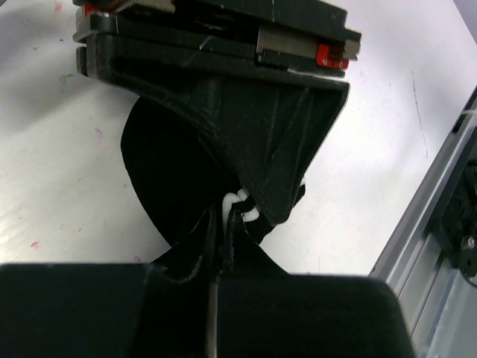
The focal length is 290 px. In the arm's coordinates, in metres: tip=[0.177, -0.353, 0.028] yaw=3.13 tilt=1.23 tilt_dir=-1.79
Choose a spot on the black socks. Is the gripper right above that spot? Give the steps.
Black socks: pixel (168, 186)
Where the gripper would land: (210, 220)
Gap right in the image ≈ -0.027 m
Gap up in the image ≈ 0.015 m
Image right, in the arm's axes = (cos(yaw), sin(yaw)) = (cos(3.13), sin(3.13)) = (-1.000, 0.012)
Image up, in the arm's axes = (-sin(yaw), cos(yaw)) = (-0.012, -1.000)
Move = gap right · image right + gap up · image up = -0.027 · (-1.000, 0.012) + 0.015 · (-0.012, -1.000) = (0.027, -0.015) m
Goal = tip + move = (0.177, -0.353) + (0.027, -0.015) = (0.204, -0.368) m
Distance to move = √(0.027² + (-0.015)²) = 0.031 m
Lined up (within 0.02 m)? 0.031 ≥ 0.02, so no
